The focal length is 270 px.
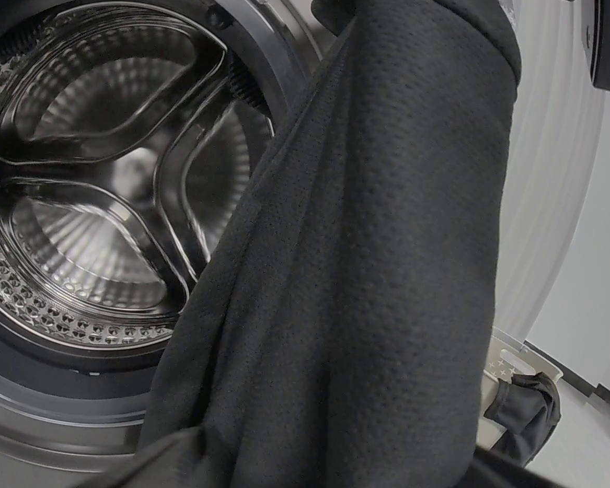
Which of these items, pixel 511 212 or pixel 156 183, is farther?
pixel 511 212

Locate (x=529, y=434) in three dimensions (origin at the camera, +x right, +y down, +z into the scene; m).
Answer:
(0.366, 0.289, 0.284)

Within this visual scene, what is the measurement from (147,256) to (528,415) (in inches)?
26.92

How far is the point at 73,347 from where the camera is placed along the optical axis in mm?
205

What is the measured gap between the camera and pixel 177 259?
45.2 cm

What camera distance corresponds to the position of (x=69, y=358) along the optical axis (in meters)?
0.194

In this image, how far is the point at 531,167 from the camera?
102.4cm

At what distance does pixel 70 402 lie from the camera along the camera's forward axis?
0.152 meters

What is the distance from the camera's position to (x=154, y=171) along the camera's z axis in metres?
0.393

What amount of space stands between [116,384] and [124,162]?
0.324 metres

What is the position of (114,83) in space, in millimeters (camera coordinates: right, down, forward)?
(-270, -242, 320)

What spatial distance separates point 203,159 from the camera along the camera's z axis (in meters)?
0.428

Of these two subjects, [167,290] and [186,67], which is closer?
[186,67]

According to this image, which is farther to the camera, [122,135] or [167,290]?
[167,290]

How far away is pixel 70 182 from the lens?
0.340 meters

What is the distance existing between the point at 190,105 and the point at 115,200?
189mm

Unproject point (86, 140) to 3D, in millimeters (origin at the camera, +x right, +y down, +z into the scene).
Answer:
(-319, -165, 330)

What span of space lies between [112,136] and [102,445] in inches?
15.67

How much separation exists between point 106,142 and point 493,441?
78.6cm

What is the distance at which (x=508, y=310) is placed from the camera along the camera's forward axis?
1.360 meters

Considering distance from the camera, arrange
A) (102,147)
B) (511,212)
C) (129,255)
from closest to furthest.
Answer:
(102,147) → (129,255) → (511,212)

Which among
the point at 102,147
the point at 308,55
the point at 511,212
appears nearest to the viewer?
the point at 308,55

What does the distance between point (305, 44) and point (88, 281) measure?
45.1cm
